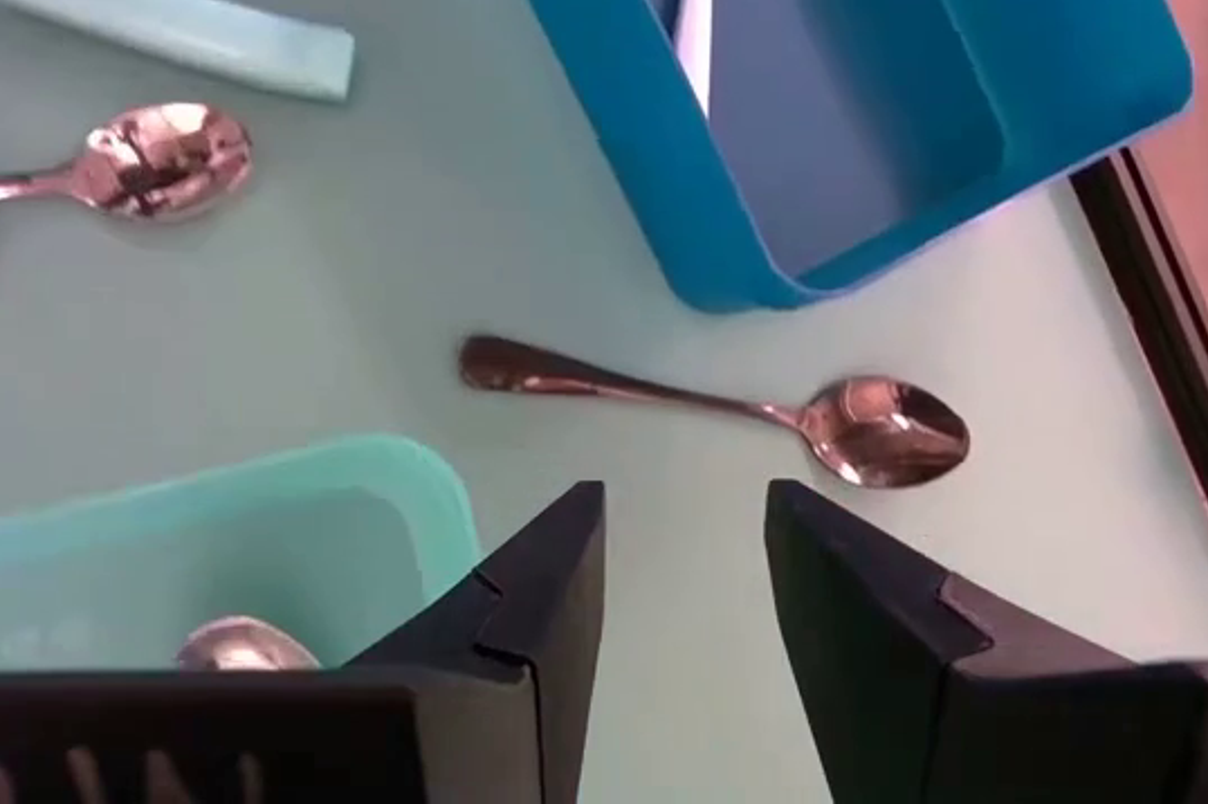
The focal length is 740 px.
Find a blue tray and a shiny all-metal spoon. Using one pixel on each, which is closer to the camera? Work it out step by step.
Blue tray: at (910, 104), depth ~ 28.3 cm
Shiny all-metal spoon: at (236, 643), depth ~ 17.9 cm
Depths: 17.9 < 28.3
Answer: shiny all-metal spoon
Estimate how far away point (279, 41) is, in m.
0.198
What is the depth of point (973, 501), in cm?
27.2
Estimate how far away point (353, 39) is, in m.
0.216
